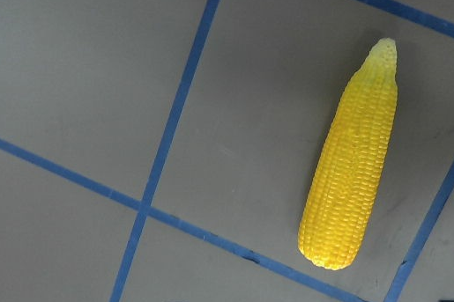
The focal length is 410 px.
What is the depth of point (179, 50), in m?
0.349
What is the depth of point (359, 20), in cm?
32.4
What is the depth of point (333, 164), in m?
0.308
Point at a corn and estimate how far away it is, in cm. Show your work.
Position in the image: (341, 196)
Edges: (320, 266), (389, 38)
Span in pixels = √((389 − 320)² + (266 − 38)²) = 238 px
True span ≈ 18.1 cm
Distance = focal length × true span / span in pixels = 410 × 18.1 / 238 = 31.2 cm
